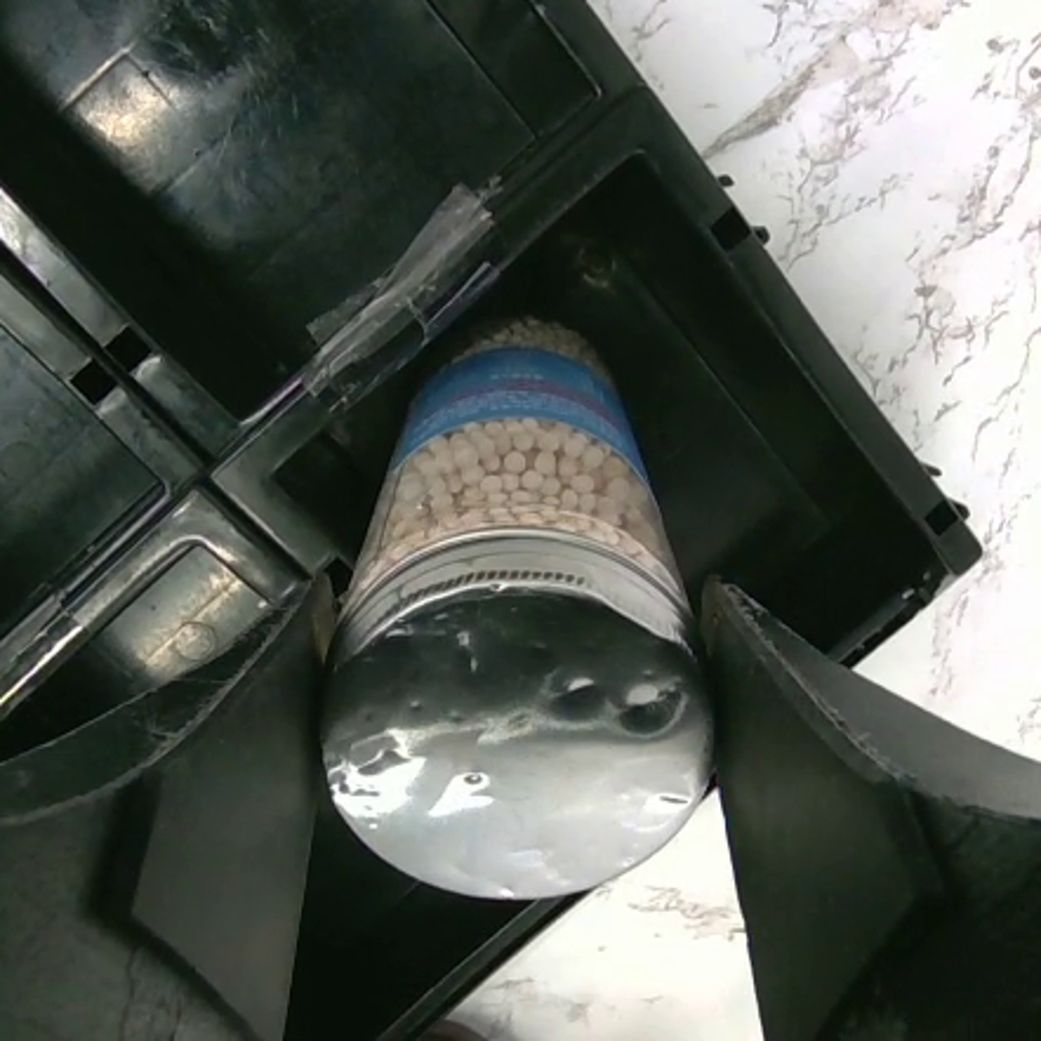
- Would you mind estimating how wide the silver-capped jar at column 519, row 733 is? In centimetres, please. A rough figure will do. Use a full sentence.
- The breadth of the silver-capped jar at column 519, row 733 is about 5 cm.
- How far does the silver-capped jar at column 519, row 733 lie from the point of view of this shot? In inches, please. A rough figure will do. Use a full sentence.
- The distance between the lens and the silver-capped jar at column 519, row 733 is 5 in.
